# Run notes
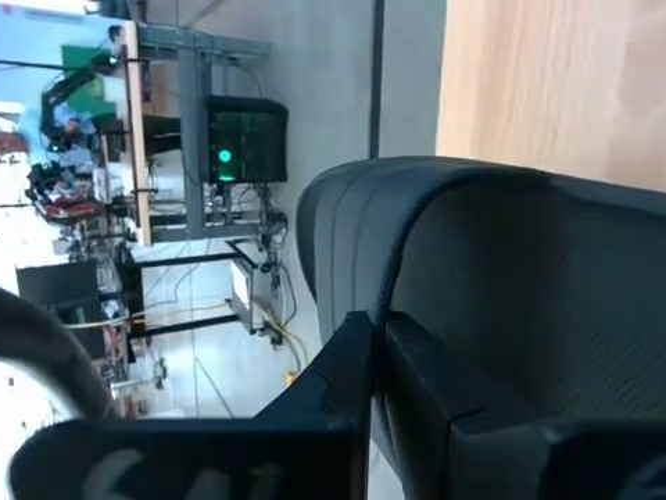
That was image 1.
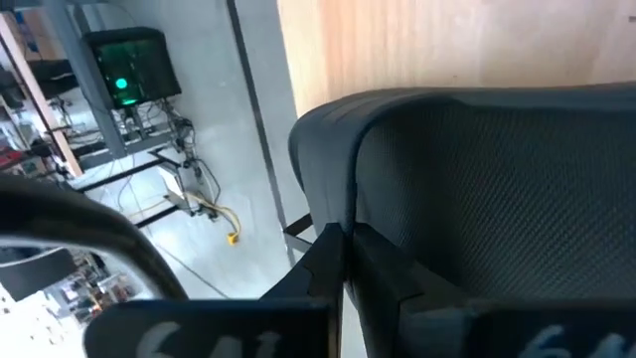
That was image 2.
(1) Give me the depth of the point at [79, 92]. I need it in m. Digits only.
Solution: 2.29
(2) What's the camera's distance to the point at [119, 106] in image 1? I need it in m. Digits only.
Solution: 2.41
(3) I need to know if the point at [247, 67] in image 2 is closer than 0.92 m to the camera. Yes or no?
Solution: No
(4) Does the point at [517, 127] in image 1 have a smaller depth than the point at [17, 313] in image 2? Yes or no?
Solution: Yes
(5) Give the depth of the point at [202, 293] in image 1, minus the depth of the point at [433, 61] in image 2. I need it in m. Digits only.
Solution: 3.15
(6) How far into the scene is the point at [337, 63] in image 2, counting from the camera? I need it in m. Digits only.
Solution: 0.18
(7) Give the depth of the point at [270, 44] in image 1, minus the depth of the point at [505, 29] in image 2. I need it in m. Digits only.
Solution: 2.57
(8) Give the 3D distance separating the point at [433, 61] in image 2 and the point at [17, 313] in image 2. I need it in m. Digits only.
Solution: 5.05
